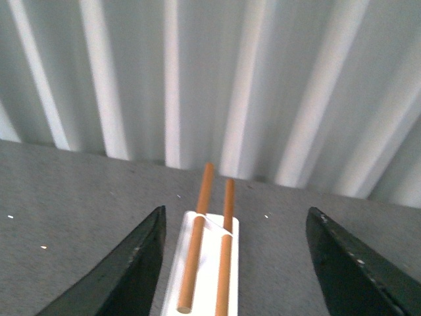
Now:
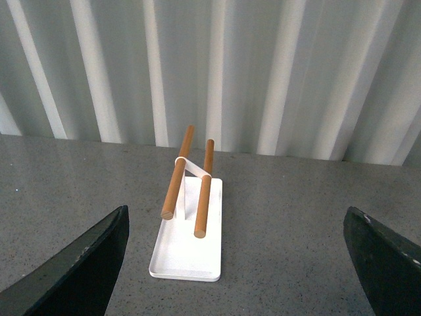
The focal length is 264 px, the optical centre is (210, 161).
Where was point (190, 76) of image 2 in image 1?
[210, 97]
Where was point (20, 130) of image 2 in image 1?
[19, 136]
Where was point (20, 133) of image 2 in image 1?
[18, 140]
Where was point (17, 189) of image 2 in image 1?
[11, 216]
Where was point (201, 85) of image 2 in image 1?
[222, 108]
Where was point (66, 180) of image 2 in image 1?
[66, 207]
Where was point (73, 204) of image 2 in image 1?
[72, 241]
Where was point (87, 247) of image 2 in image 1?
on the gripper
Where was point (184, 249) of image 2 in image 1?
out of view
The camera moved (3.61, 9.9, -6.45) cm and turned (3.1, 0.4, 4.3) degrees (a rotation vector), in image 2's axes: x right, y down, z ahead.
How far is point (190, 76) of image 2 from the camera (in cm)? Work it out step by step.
Same point in image 1: (210, 97)
Lens distortion: small
Corrected for the turn = (210, 97) rotated by (-3.1, -0.4, -4.3) degrees = (204, 112)
Disparity in y = 112 − 76 = 36 px
Pixels from centre = 112 − 161 = -49 px
Depth = (focal length × move down − pixels from centre × move ahead) / disparity = (264 × 9.9 − (-49) × (-6.45)) / 36 = (2613.6 − 316.05) / 36 = 2297.55 / 36 = 63.8 cm
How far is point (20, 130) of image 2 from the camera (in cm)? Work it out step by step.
Same point in image 1: (19, 136)
Lens distortion: small
Corrected for the turn = (19, 136) rotated by (-3.1, -0.4, -4.3) degrees = (16, 165)
Disparity in y = 165 − 130 = 35 px
Pixels from centre = 165 − 161 = 4 px
Depth = (focal length × move down − pixels from centre × move ahead) / disparity = (264 × 9.9 − 4 × (-6.45)) / 35 = (2613.6 − (-25.8)) / 35 = 2639.4 / 35 = 75.4 cm
